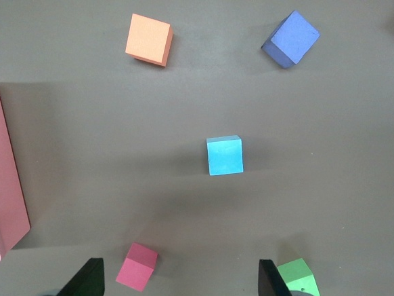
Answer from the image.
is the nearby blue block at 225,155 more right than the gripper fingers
yes
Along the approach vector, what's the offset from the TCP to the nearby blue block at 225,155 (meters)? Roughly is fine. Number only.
0.30
